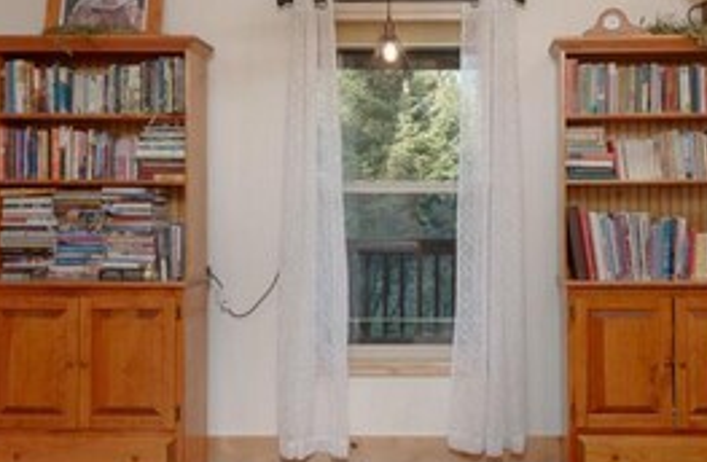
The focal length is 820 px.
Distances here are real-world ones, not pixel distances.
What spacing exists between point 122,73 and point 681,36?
246 centimetres

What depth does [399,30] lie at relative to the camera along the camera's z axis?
13.2 feet

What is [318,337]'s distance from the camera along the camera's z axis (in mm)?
3865

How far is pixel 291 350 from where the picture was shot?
12.6ft

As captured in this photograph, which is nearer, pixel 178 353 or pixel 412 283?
pixel 178 353

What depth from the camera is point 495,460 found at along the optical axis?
12.6ft

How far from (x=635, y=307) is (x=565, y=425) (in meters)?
0.63

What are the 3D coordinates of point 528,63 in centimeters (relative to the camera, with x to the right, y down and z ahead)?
(83, -80, 393)

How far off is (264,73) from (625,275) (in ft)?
6.25

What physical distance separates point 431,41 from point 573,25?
0.67 m

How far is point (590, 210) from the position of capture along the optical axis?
12.5 feet

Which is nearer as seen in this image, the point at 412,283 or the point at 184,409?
the point at 184,409

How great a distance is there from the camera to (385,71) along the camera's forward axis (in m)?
4.08

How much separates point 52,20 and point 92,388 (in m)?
1.69

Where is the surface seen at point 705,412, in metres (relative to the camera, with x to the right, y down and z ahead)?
(1.48, 0.77, 3.50)

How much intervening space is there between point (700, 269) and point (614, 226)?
0.42 meters

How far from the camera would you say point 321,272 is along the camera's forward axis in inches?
151

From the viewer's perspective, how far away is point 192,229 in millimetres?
3650

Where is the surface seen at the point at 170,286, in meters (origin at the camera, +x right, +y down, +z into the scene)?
(-0.78, 0.23, 3.46)

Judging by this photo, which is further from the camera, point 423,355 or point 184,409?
point 423,355

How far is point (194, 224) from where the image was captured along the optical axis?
369 cm
